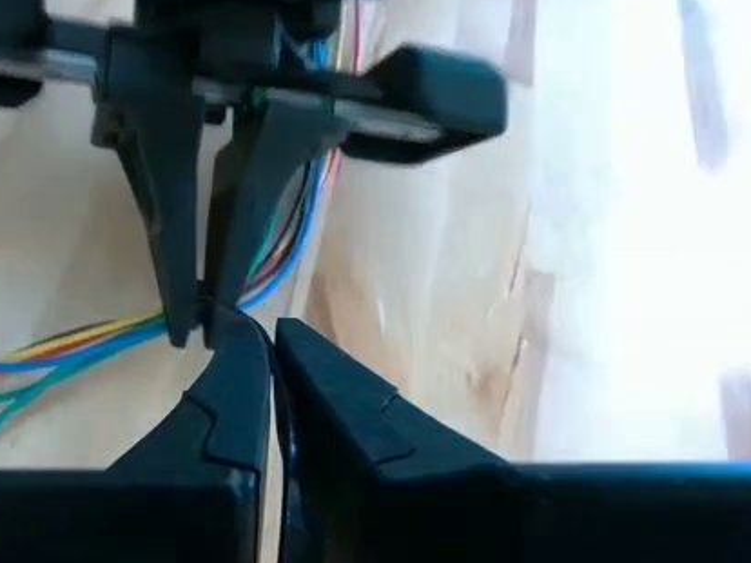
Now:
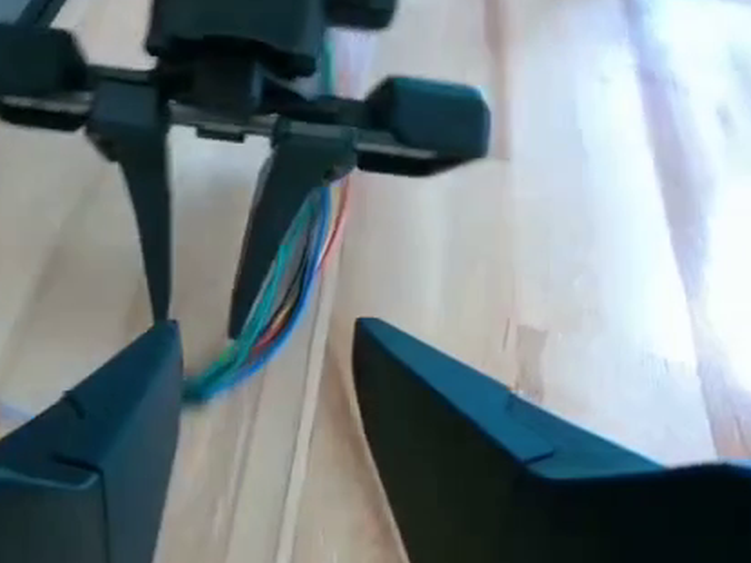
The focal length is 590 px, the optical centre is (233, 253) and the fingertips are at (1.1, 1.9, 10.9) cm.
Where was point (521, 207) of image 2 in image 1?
[539, 139]
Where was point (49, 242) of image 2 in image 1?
out of view
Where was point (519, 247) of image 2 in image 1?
[534, 183]
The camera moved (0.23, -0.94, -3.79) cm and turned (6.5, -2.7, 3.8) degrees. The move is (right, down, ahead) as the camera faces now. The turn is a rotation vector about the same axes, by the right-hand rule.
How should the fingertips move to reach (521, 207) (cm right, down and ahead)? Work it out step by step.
Match in image 1: (539, 139)
Lens distortion: small
Without the rotation = (539, 139) rotated by (-6.5, 2.7, -3.8) degrees = (563, 184)
Shift in x = 563 − 521 = 42 px
Pixels from centre = 563 − 233 = 330 px
Depth = (focal length × move right − pixels from centre × move ahead) / shift = (590 × 0.23 − 330 × (-3.79)) / 42 = (135.7 − (-1250.7)) / 42 = 1386.4 / 42 = 33.0 cm
Right of the camera = (x − centre x) × depth / focal length = (521 − 233) × 33.0 / 590 = 16.1 cm
Down from the camera = (y − centre y) × depth / focal length = (207 − 253) × 33.0 / 590 = -2.6 cm
Offset = (right, down, depth) − fingertips = (16.1, -2.6, 33.0) − (1.1, 1.9, 10.9) = (15.0, -4.5, 22.1) cm
If I closed now, would that point be between the fingertips? no
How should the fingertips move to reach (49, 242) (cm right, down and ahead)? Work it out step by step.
Match in image 1: out of view, so can't triangulate
Estimated depth ≈ 28.4 cm
Right of the camera = (x − centre x) × depth / focal length = (49 − 233) × 28.4 / 590 = -8.9 cm
Down from the camera = (y − centre y) × depth / focal length = (242 − 253) × 28.4 / 590 = -0.5 cm
Offset = (right, down, depth) − fingertips = (-8.9, -0.5, 28.4) − (1.1, 1.9, 10.9) = (-10.0, -2.4, 17.5) cm
If I closed now, would that point be between the fingertips? no
